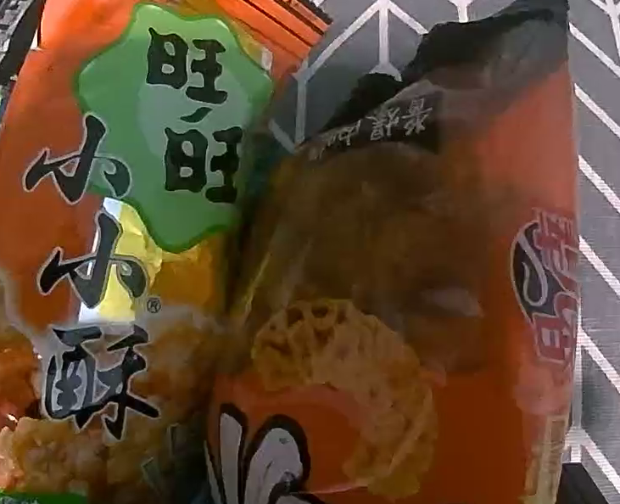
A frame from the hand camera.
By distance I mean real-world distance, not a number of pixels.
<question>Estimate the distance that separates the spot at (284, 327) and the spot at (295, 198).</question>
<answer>0.025 metres</answer>
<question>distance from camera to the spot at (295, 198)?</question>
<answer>0.099 metres</answer>
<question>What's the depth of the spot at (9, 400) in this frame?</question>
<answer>0.089 metres</answer>
